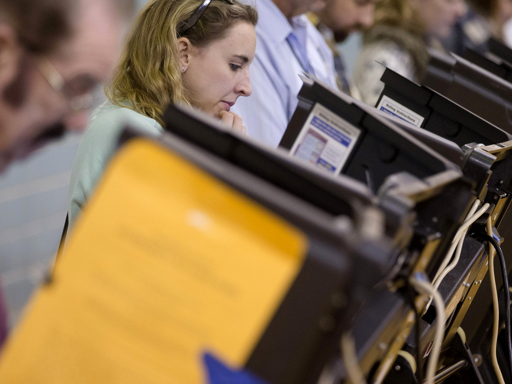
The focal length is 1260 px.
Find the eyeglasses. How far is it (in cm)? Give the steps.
Pixel: (66, 86)
Edges: (37, 62), (90, 106)
Apparent span = √((90 - 37)² + (106 - 62)²) = 69 px
Actual span ≈ 9.3 cm
Distance from the camera = focal length × actual span / apparent span = 1260 × 9.3 / 69 = 169.8 cm
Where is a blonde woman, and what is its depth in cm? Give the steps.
Pixel: (171, 71)
Edges: (69, 216), (237, 1)
Apparent span = √((237 - 69)² + (216 - 1)²) = 273 px
Actual span ≈ 50.4 cm
Distance from the camera = focal length × actual span / apparent span = 1260 × 50.4 / 273 = 232.6 cm
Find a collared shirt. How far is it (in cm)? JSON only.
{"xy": [276, 62], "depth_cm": 277.8}
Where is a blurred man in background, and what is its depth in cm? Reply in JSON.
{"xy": [352, 6], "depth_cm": 324.2}
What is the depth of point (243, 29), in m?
2.357
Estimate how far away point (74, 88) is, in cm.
170.6
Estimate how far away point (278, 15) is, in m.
2.799
